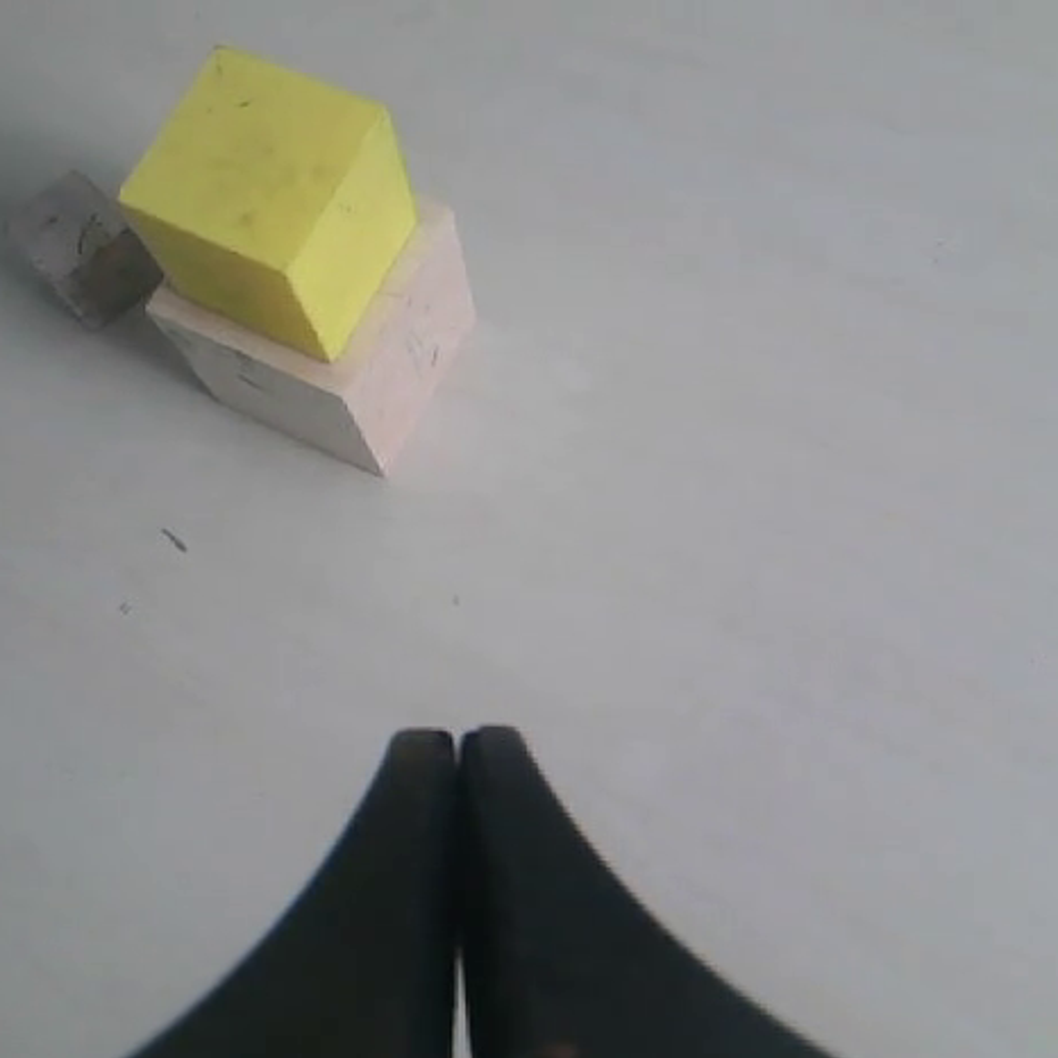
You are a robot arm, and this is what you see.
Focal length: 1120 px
Can the hand, opened 10 cm, get around the cube seen at <273, 205>? Return a boolean.
Answer: true
From where this photo was taken, how far away is the cube seen at <273, 205>? Reply in plain English.
Answer: Its depth is about 32.0 cm.
